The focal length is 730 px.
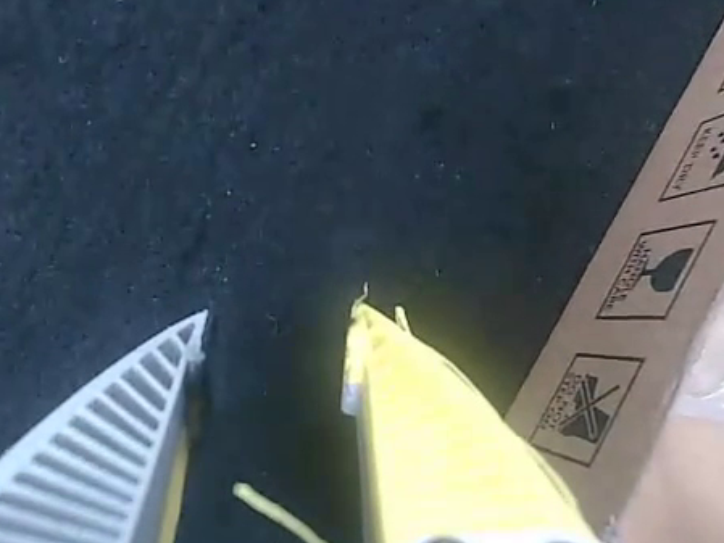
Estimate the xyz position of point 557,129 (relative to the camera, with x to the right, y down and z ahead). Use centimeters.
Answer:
(4.7, -3.5, 18.2)

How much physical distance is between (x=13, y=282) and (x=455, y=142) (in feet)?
0.34

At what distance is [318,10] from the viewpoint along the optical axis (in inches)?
6.63

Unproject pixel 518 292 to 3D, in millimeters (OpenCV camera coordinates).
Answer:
(36, 5, 176)

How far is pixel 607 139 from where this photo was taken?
185mm

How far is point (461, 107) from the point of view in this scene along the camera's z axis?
0.577ft

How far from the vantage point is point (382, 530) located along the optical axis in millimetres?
86

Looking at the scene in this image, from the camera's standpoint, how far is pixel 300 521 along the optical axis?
0.521 feet

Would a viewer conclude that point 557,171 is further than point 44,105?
Yes

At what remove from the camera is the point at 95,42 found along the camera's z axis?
0.15 meters

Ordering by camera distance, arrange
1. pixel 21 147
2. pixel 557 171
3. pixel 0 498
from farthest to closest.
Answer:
pixel 557 171, pixel 21 147, pixel 0 498

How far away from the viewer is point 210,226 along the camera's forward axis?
0.16 metres

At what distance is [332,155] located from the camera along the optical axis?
167 millimetres

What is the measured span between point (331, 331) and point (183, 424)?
0.06m

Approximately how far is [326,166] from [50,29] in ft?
0.22

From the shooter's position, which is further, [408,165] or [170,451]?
[408,165]

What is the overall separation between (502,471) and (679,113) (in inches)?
5.02
